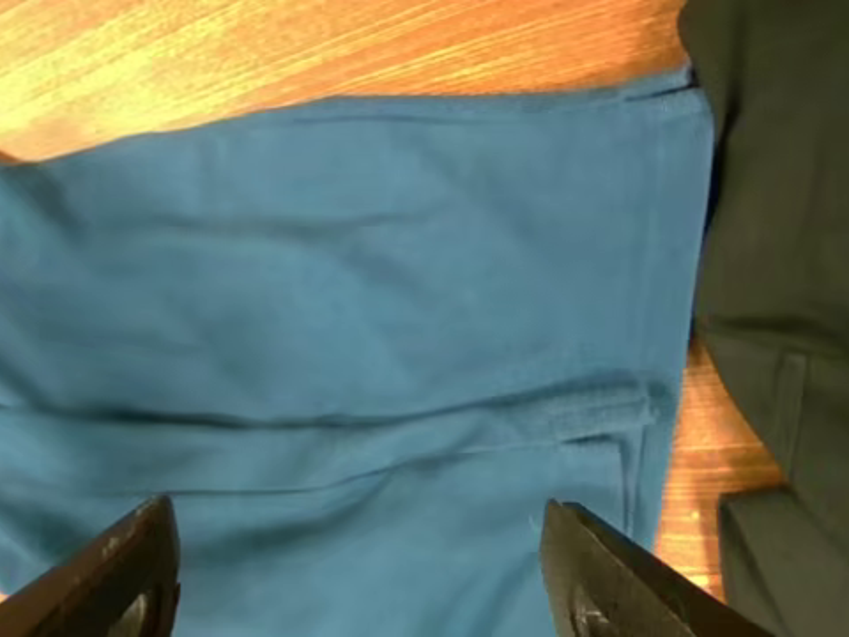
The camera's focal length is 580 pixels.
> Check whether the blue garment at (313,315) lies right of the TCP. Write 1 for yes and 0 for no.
0
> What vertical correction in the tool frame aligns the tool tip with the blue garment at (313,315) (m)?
0.058 m down.
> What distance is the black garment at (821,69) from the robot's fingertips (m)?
~0.233 m.
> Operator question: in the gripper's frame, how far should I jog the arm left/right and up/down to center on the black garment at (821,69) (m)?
0.162 m right, 0.067 m up.
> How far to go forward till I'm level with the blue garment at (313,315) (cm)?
~21.3 cm.
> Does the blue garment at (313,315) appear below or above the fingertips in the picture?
Above.
